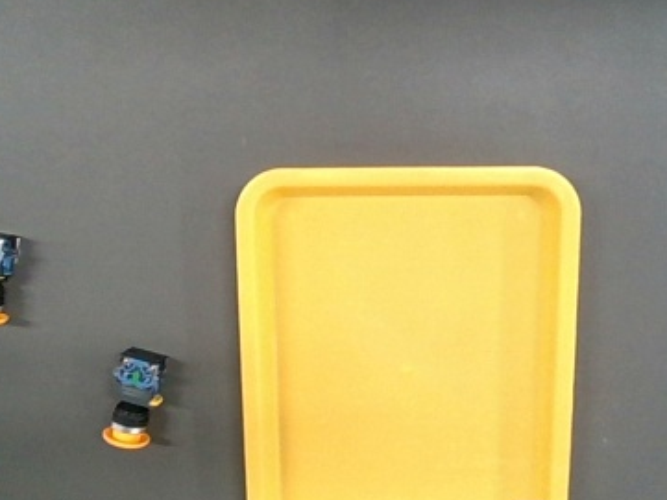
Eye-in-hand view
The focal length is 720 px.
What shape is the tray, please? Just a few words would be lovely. Rectangular with rounded corners
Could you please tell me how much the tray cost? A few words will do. Can't tell from the photo.
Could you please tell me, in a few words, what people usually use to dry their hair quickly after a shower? A hair dryer
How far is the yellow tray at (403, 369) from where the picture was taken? ~59.8 centimeters
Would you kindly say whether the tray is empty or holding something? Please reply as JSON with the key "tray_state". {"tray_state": "empty"}
